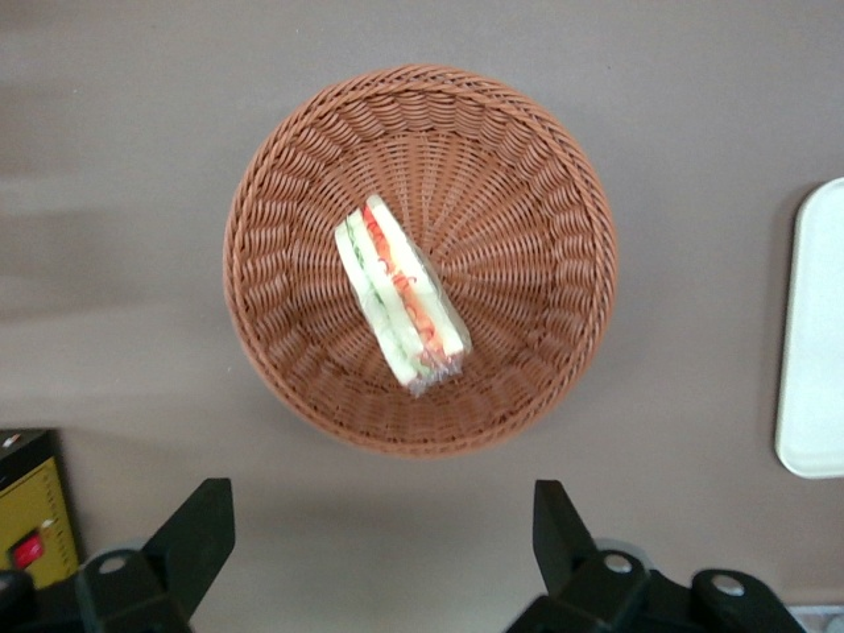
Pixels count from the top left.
Relative to the hand, does the round reddish-brown basket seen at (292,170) fall on the left or right?
1. left 2. right
1. left
How much up-down offset separates the round reddish-brown basket from the TCP's approach line in the tool frame?
1. 128 millimetres up 2. 128 millimetres down
1. 128 millimetres up
What is the separation between the fingertips and the sandwich?
1. 42 millimetres 2. 192 millimetres 3. 90 millimetres 4. 20 millimetres
2. 192 millimetres
